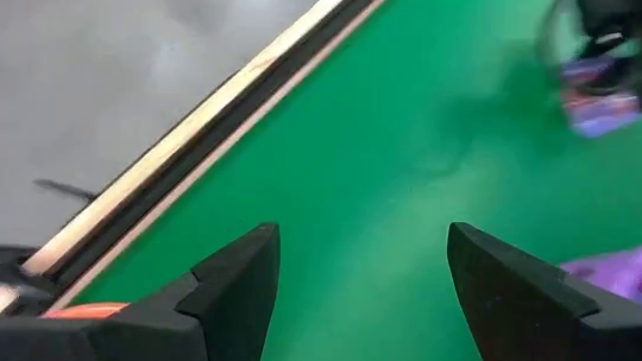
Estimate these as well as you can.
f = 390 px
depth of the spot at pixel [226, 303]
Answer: approximately 6.7 centimetres
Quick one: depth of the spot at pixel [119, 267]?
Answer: approximately 36.1 centimetres
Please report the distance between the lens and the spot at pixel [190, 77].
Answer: approximately 134.0 centimetres
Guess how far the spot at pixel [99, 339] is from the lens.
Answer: approximately 3.6 centimetres
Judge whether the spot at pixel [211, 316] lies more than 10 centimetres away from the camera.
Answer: no
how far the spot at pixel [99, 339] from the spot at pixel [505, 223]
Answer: approximately 42.1 centimetres
